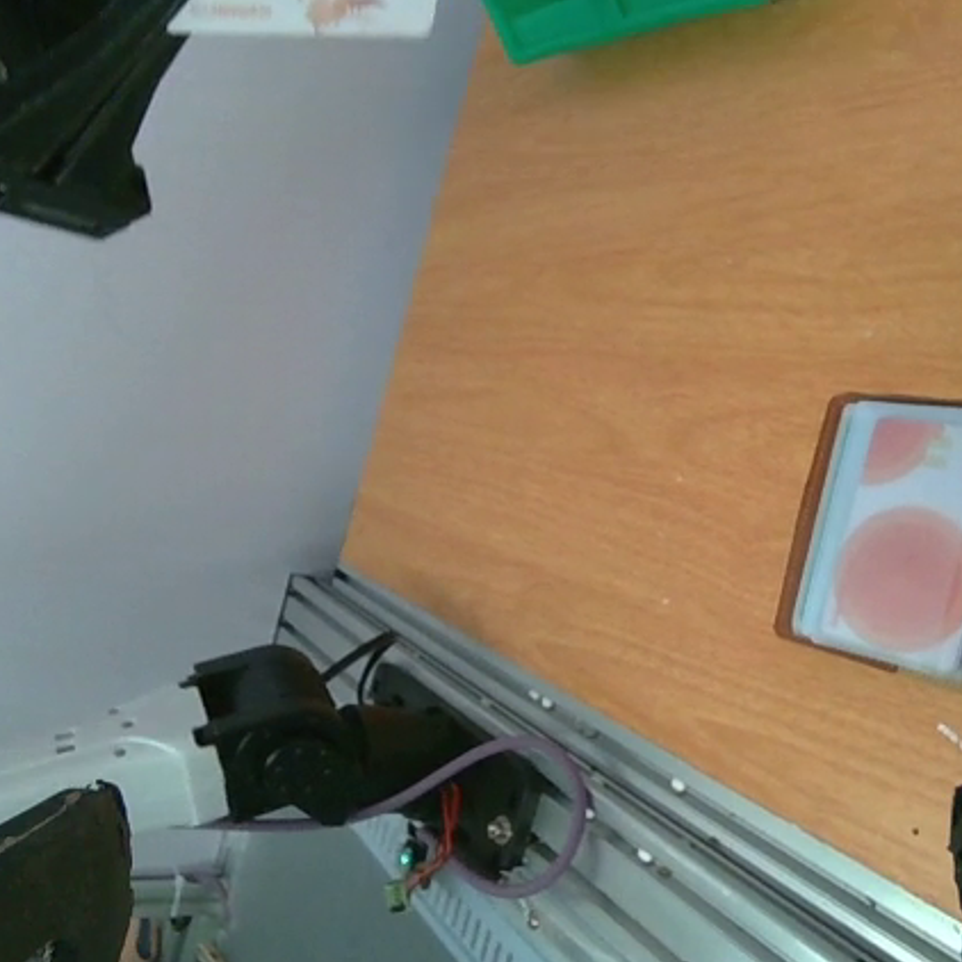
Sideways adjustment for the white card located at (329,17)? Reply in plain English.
It's 5.4 centimetres left.

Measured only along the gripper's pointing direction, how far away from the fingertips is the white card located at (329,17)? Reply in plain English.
18.3 centimetres in the pointing direction.

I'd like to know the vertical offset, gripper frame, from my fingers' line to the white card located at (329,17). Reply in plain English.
It's 8.8 centimetres up.

